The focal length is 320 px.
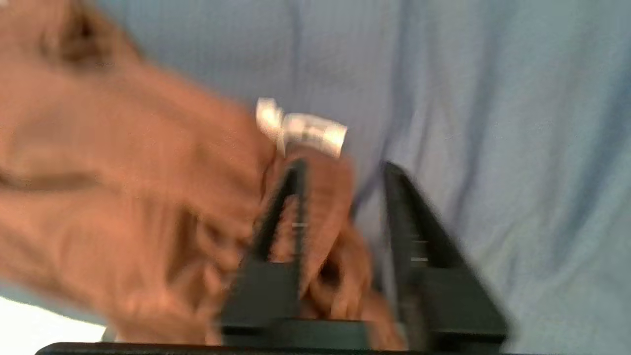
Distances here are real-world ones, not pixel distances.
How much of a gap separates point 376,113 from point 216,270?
139 millimetres

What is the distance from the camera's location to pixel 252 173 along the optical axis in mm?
140

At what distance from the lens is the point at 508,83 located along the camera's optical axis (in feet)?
0.60

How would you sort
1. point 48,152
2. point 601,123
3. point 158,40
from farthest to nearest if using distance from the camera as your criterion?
point 158,40 > point 601,123 > point 48,152

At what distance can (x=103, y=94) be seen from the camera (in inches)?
5.37

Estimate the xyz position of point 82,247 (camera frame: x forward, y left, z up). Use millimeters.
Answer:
(213, 160, -46)

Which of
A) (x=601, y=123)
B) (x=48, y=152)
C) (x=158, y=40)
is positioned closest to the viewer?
(x=48, y=152)

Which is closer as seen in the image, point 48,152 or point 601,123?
point 48,152

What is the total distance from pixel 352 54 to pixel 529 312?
19.4cm

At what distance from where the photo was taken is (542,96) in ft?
0.59

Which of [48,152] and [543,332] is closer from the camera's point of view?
[48,152]

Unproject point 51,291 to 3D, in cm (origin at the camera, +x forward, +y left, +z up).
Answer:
(23.5, 20.0, -8.4)

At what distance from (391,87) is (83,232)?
225 millimetres

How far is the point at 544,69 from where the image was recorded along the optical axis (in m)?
0.18

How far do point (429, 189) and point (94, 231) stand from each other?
0.714 ft

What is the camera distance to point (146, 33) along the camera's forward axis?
23.7 cm

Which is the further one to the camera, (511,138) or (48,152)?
(511,138)

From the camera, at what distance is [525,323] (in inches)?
7.50

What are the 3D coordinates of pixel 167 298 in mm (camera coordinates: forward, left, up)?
(179, 86, -68)

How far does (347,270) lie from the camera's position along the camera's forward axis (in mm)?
177

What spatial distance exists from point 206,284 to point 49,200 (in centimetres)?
12.3

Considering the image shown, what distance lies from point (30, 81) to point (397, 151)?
0.619 feet

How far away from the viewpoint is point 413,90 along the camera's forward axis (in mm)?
196
